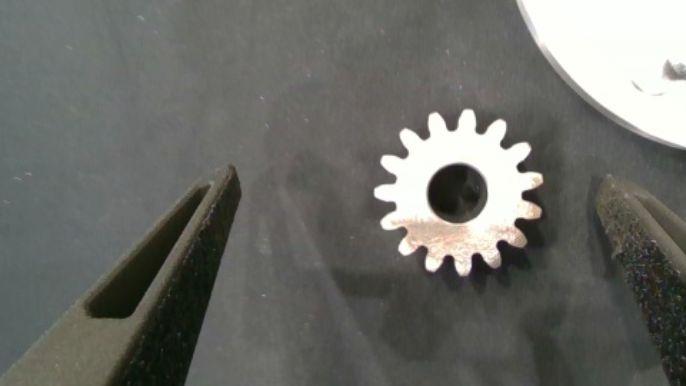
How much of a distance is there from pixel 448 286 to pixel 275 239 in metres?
0.057

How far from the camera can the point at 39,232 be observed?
16.9 centimetres

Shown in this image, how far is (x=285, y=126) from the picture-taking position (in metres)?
0.149

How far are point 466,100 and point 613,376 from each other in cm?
9.7

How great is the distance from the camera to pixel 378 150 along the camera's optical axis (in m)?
0.144

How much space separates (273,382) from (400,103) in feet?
0.332

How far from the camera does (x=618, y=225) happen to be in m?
0.108

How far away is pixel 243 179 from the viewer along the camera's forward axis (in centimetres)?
15.3

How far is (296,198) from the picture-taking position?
0.150 meters

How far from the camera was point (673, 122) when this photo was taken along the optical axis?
122 millimetres

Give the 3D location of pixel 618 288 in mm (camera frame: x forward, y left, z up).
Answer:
(133, -84, -29)

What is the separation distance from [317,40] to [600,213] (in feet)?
0.321

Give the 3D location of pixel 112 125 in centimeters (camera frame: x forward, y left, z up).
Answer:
(16.0, 7.6, 2.2)

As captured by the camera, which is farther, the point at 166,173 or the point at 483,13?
the point at 166,173

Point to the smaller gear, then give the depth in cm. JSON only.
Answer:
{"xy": [462, 209], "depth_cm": 13.8}

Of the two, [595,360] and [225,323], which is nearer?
[595,360]

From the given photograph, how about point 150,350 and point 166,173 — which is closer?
point 150,350

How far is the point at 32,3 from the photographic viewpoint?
162 mm
